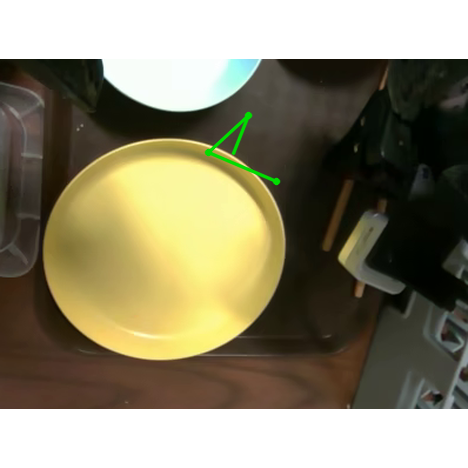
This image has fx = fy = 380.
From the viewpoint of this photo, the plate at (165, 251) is 31.4 cm away.
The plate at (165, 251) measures 18.6 cm across.
